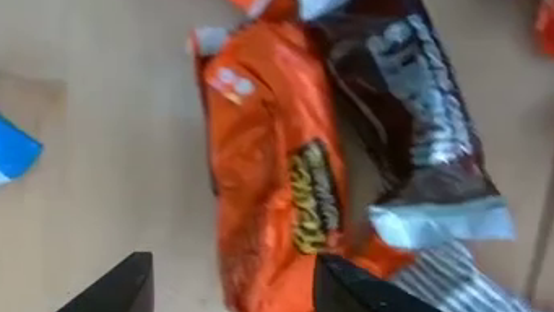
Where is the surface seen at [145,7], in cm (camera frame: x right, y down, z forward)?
(-3.5, -4.0, 14.1)

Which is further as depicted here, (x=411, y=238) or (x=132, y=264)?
(x=411, y=238)

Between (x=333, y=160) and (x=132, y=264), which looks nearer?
(x=132, y=264)

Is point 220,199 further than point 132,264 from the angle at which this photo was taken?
Yes

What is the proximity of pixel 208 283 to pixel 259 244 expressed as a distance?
2.8cm

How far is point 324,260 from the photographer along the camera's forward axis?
0.10m

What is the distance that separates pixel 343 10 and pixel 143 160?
0.07 m

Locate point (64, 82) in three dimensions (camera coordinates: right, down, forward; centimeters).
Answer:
(-6.0, -2.1, 14.4)

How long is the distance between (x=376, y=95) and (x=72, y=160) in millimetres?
85

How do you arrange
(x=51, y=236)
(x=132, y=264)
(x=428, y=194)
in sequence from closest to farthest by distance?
1. (x=132, y=264)
2. (x=428, y=194)
3. (x=51, y=236)

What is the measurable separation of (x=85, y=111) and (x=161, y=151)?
2.5 cm

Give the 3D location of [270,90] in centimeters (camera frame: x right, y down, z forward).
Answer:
(-0.2, -1.6, 13.1)

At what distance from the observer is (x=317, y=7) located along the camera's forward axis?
0.13 metres

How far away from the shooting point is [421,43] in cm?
12.7

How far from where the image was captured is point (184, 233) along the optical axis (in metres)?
0.15

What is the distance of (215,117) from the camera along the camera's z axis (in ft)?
0.45

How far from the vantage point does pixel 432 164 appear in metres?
0.13

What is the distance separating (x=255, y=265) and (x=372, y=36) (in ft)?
0.20

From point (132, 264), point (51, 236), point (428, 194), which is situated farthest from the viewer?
point (51, 236)

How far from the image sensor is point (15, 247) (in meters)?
0.15

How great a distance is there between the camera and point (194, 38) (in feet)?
0.45

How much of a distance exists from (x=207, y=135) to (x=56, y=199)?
0.166ft

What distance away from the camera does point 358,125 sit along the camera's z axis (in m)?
0.14
